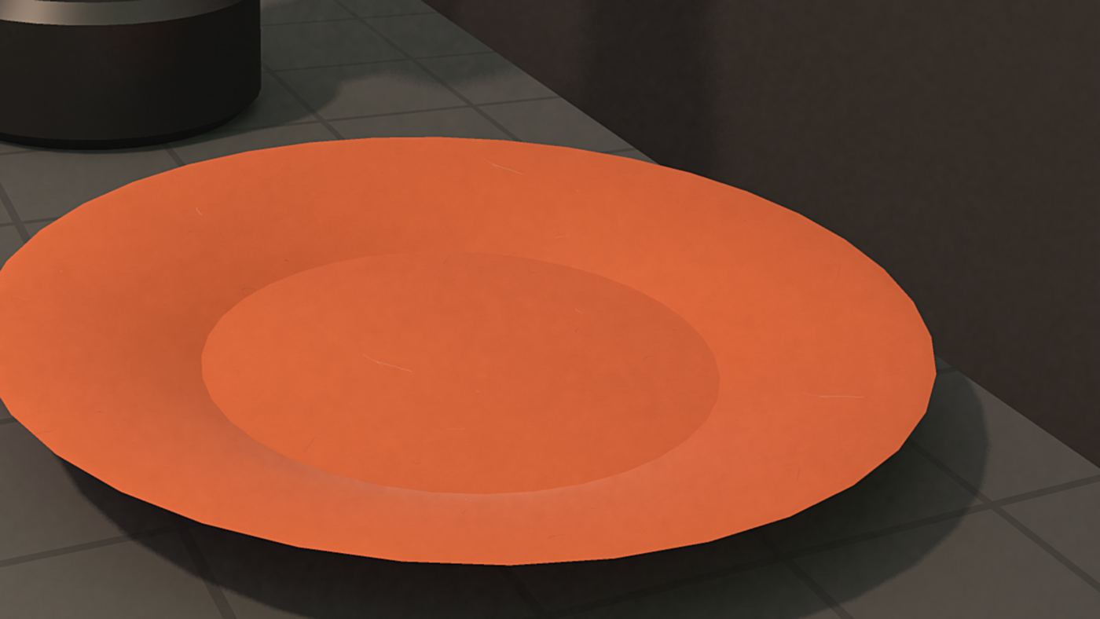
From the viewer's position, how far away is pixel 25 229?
34.7 centimetres

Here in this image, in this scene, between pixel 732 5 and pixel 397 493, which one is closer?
pixel 397 493

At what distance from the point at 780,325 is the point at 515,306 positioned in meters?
0.051

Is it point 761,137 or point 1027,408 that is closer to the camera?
point 1027,408

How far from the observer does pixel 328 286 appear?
1.059 feet

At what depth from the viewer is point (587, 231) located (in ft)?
1.128

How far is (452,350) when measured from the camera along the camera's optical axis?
302 mm

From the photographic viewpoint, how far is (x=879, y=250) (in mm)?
479

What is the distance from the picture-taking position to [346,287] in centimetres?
32.3

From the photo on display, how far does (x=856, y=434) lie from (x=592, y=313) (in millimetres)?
72

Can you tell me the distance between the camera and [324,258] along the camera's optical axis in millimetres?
332

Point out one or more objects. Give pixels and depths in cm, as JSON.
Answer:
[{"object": "plate", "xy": [459, 350], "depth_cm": 30.2}]

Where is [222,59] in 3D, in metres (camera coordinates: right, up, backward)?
(-0.077, 0.059, -0.397)

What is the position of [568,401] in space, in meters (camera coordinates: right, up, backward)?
(0.003, -0.016, -0.288)

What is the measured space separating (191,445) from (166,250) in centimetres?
7.2

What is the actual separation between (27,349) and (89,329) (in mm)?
15

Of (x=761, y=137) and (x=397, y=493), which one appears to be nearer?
(x=397, y=493)

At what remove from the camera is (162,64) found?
38.4 centimetres
